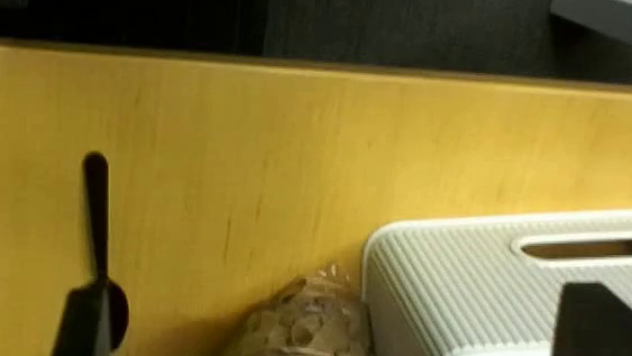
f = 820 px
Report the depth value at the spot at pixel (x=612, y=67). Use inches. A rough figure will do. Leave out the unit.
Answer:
57
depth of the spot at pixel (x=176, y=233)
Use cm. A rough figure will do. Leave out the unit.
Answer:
60
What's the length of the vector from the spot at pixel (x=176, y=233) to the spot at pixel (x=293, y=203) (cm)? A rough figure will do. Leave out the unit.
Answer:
9
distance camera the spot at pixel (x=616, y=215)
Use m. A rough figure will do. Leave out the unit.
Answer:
0.64
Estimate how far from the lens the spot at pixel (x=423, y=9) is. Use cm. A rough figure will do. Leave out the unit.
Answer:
136
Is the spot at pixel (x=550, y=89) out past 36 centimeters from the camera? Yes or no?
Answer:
yes
